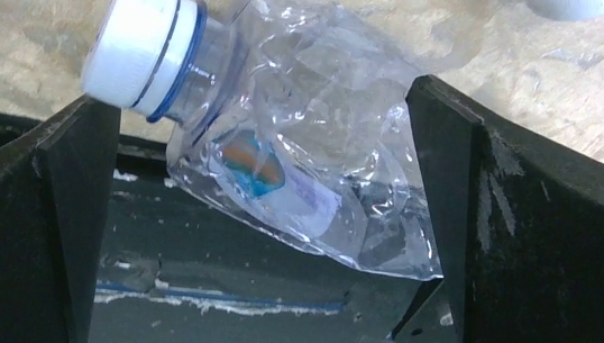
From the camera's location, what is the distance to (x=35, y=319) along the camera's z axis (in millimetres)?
91

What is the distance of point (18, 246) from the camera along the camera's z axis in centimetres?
8.5

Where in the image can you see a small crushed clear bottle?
(278, 154)

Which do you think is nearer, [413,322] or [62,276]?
[62,276]

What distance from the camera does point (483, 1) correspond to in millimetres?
160

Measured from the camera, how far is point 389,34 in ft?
0.517

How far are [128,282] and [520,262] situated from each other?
145mm

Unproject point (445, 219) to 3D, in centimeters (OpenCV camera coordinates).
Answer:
(3.3, 1.1, 11.9)

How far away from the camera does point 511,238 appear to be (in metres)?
0.090

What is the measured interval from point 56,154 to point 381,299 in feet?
0.552

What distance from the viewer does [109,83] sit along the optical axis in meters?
0.110

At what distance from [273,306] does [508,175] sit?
0.473 feet

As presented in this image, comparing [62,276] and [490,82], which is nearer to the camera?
[62,276]

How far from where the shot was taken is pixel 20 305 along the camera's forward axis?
8.7cm

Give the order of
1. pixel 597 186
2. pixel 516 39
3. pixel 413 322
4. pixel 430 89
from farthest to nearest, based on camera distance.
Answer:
pixel 413 322 > pixel 516 39 > pixel 430 89 > pixel 597 186

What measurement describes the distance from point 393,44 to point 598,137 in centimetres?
11.0

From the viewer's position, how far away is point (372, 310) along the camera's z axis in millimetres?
231

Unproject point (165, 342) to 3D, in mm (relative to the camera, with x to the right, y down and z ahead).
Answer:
(-59, 73, 209)
